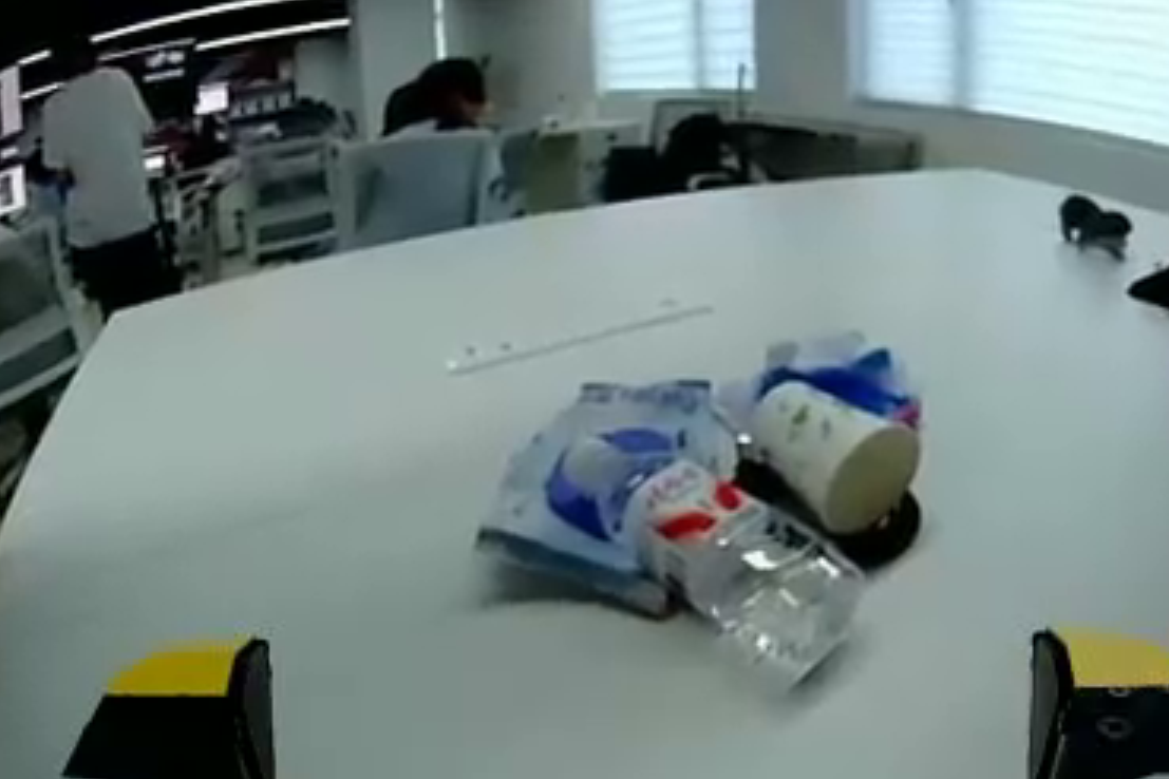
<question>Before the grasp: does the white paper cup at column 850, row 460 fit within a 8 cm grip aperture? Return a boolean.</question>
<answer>true</answer>
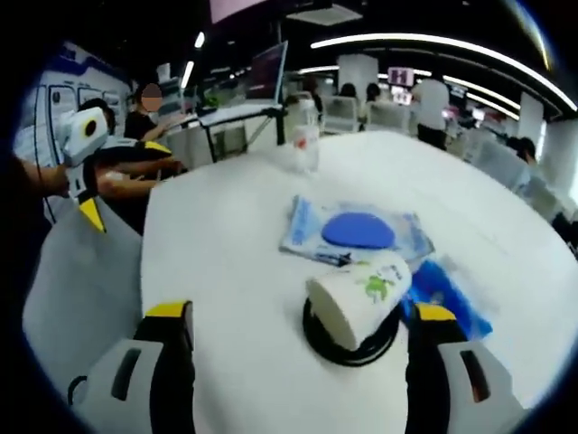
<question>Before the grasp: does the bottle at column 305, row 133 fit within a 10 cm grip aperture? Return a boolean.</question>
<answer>true</answer>
